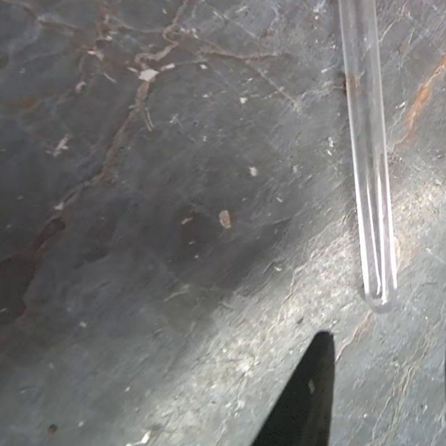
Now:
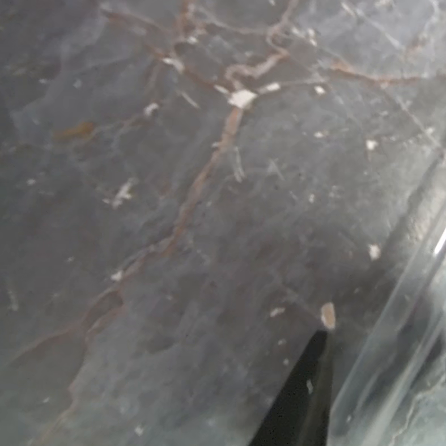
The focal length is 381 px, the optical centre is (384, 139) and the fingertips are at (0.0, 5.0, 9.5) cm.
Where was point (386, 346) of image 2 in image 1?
[270, 235]
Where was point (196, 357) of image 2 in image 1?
[127, 261]
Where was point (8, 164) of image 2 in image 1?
out of view
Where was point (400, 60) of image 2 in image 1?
[256, 45]
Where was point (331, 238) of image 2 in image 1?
[221, 165]
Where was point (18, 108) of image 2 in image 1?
out of view
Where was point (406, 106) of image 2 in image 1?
[264, 74]
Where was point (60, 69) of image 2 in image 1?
[8, 62]
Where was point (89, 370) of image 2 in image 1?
[39, 282]
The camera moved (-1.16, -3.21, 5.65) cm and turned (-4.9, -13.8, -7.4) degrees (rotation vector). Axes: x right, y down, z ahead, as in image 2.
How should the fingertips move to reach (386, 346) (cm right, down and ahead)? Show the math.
Match in image 1: (270, 235)
Lens distortion: small
Without the rotation = (270, 235) rotated by (4.9, 13.8, 7.4) degrees = (357, 189)
Disparity in y = 189 - 346 = -157 px
Pixels from centre = 189 - 139 = 50 px
Depth = (focal length * move down - pixels from centre * move ahead) / disparity = (381 * (-3.21) - 50 * 5.65) / (-157) = (-1223.01 - 282.5) / (-157) = -1505.51 / (-157) = 9.6 cm
Right of the camera ≈ 0.0 cm
Down from the camera ≈ 4.9 cm
From the fingertips = (right, down, depth) - fingertips = (0.0, 4.9, 9.6) - (0.0, 5.0, 9.5) = (0.0, -0.1, 0.1) cm
If I closed now, would that point be between the fingertips? yes
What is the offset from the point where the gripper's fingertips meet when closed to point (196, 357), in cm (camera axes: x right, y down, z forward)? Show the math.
Match in image 1: (127, 261)
Lens distortion: small
Without the rotation = (127, 261) rotated by (4.9, 13.8, 7.4) degrees = (238, 190)
Disparity in y = 190 - 357 = -167 px
Pixels from centre = 190 - 139 = 51 px
Depth = (focal length * move down - pixels from centre * move ahead) / disparity = (381 * (-3.21) - 51 * 5.65) / (-167) = (-1223.01 - 288.15) / (-167) = -1511.16 / (-167) = 9.0 cm
Right of the camera ≈ -4.5 cm
Down from the camera ≈ 4.9 cm
From the fingertips = (right, down, depth) - fingertips = (-4.5, 4.9, 9.0) - (0.0, 5.0, 9.5) = (-4.5, -0.1, -0.5) cm
If I closed now, would that point be between the fingertips? maybe
